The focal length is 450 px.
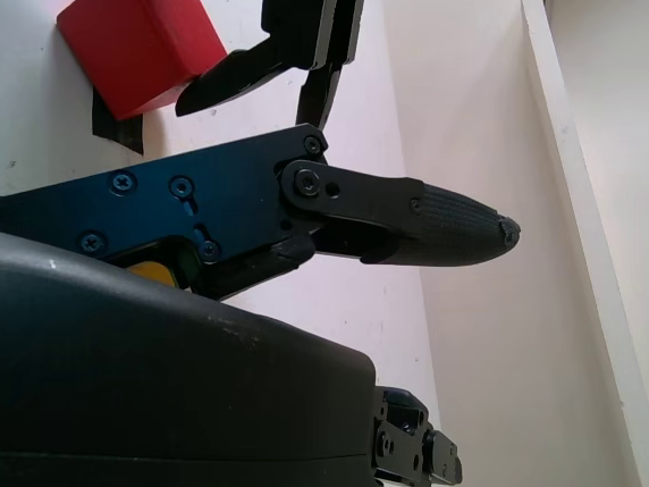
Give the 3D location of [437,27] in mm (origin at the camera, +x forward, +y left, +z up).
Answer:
(787, -201, 384)

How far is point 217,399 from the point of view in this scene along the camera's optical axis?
64 mm

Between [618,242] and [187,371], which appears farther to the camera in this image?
[618,242]

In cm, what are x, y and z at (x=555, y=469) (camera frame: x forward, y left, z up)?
(61.2, -32.7, -32.0)

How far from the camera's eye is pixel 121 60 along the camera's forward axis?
20.0cm

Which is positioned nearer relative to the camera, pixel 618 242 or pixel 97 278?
pixel 97 278

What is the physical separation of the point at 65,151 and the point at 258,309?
0.512 ft

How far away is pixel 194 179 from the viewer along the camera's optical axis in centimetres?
8.4

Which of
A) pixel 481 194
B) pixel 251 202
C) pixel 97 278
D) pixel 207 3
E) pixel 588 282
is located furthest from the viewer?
pixel 481 194

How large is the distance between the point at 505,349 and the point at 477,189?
0.256 metres

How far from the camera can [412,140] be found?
77.2 centimetres

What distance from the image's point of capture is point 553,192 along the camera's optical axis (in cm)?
67.5

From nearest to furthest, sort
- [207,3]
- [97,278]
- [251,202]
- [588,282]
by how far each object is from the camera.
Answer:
[97,278], [251,202], [207,3], [588,282]

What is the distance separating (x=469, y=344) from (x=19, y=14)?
65.1cm

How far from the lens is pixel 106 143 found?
0.219 meters

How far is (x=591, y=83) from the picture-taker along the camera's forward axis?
0.705m

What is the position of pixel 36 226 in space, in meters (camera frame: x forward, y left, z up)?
(0.070, 0.044, 0.003)

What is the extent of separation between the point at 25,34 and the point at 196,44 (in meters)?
0.069

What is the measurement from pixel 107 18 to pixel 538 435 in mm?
698

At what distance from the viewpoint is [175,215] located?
8.1 cm

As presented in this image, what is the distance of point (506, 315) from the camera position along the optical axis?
26.25 inches

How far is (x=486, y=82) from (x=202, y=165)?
76.8 cm
